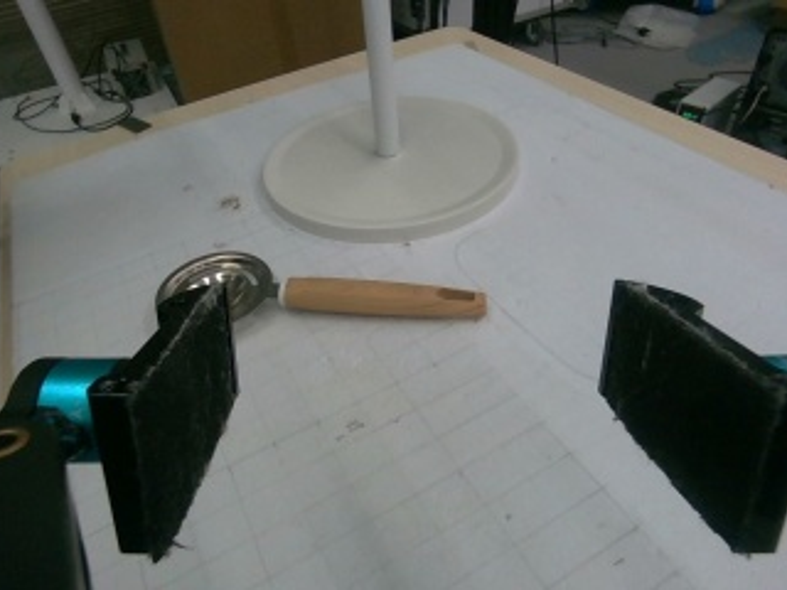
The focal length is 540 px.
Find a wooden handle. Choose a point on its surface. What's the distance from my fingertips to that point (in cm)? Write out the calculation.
Where the fingertips would meet: at (406, 325), depth: about 11.2 cm
Wooden handle: at (335, 296), depth: about 31.5 cm
Forward = object depth - fingertip depth = 31.5 - 11.2 = 20.3 cm
Right of the fingertips: about -2.6 cm
Down from the fingertips: about -0.5 cm
Distance = sqrt(forward^2 + right^2 + down^2) = sqrt(20.3^2 + (-2.6)^2 + (-0.5)^2) = 20.5 cm
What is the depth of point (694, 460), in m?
0.078
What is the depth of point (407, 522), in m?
0.232
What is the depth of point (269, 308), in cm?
33.9
